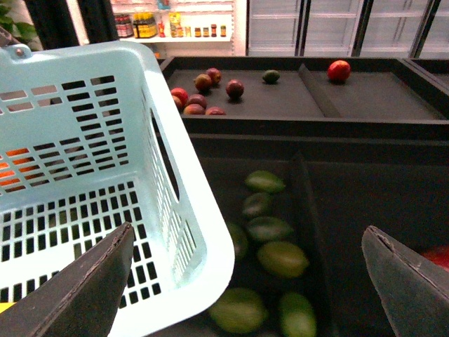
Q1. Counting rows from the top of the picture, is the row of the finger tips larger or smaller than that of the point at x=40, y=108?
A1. Larger

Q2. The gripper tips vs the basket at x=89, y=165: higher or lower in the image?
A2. Lower

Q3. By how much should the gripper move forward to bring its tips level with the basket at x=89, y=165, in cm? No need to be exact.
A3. 27 cm

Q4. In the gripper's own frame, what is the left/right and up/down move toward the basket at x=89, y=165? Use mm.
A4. Left by 200 mm, down by 119 mm

